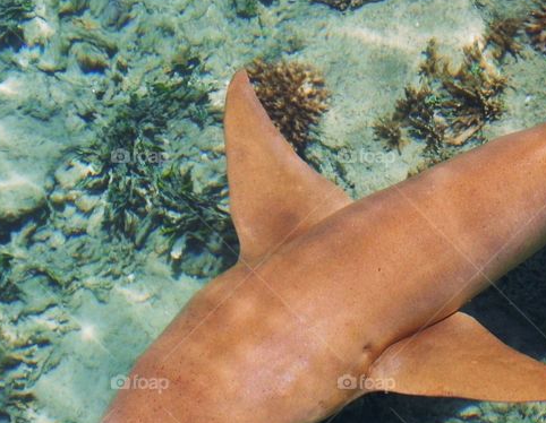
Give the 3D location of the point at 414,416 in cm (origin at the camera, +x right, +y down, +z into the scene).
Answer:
(110, 160, 554)

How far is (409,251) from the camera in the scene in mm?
4440

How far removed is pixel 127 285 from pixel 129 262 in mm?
198

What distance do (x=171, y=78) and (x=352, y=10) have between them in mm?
1734

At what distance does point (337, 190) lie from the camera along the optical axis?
5.33 meters

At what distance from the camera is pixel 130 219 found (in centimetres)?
654

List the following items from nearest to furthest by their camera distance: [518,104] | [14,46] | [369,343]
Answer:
[369,343] < [518,104] < [14,46]

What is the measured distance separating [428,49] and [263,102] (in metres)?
1.48

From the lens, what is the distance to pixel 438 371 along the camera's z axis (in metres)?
4.53

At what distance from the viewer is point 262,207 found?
5.13 m

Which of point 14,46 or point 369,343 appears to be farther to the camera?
point 14,46

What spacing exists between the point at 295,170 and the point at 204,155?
145cm

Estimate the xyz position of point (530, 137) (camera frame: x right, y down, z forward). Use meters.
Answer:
(1.67, -0.48, 4.60)

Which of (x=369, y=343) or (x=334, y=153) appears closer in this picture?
(x=369, y=343)

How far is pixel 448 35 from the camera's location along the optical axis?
6.21 meters

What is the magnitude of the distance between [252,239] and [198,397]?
4.19ft

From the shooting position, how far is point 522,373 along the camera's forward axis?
4.40 m

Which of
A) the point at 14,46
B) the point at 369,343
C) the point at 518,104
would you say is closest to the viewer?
the point at 369,343

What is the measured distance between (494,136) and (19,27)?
4.50 meters

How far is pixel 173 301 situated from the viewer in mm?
6342

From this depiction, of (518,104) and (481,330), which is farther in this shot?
(518,104)

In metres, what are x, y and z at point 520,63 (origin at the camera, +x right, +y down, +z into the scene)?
(2.11, -1.26, 6.09)

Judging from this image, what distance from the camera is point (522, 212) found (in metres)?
4.49
